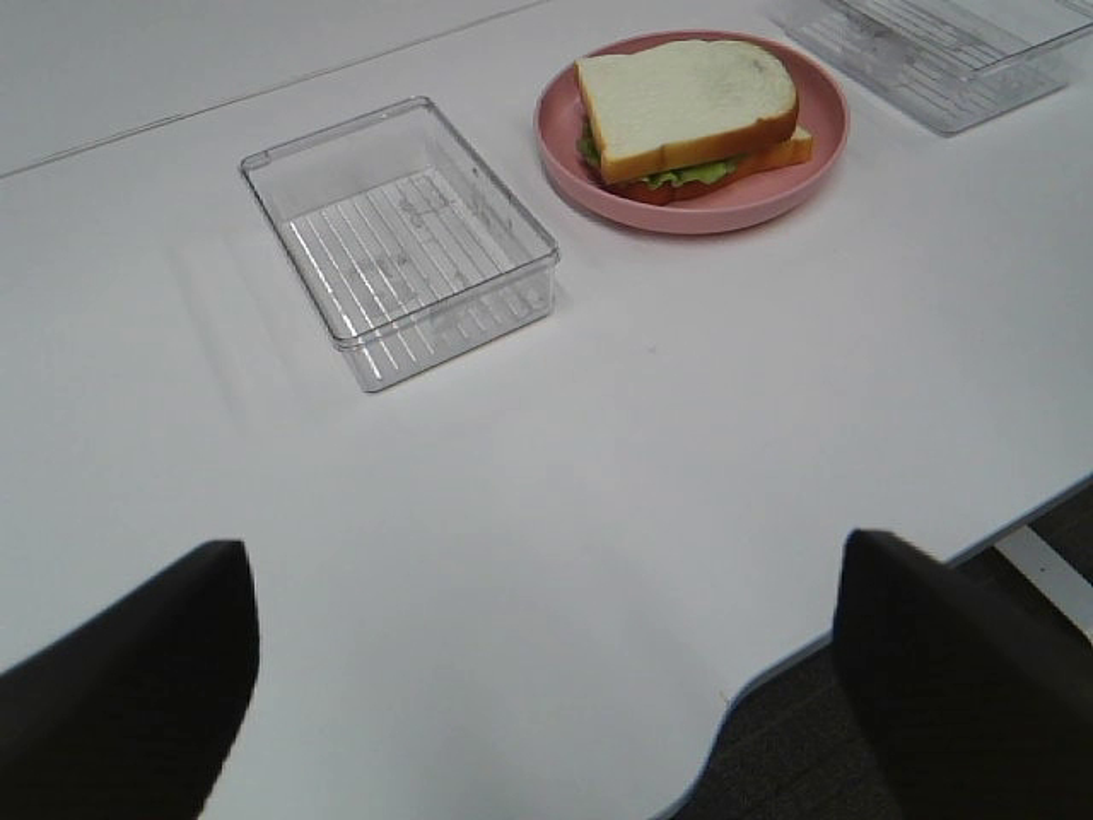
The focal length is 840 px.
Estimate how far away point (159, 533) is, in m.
0.42
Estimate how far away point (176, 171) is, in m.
0.61
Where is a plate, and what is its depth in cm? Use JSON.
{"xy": [760, 197], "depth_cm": 54.5}
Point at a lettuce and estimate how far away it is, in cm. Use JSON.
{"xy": [707, 171], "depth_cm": 53.3}
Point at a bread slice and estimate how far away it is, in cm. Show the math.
Location: (677, 103)
Opposite edges: (591, 122), (789, 77)
Span in the image = sqrt((789 - 591)^2 + (122 - 77)^2) = 203 px
Real span ≈ 13.2 cm
Depth = focal length * real span / span in the image = 840 * 13.2 / 203 = 54.6 cm
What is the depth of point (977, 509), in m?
0.40
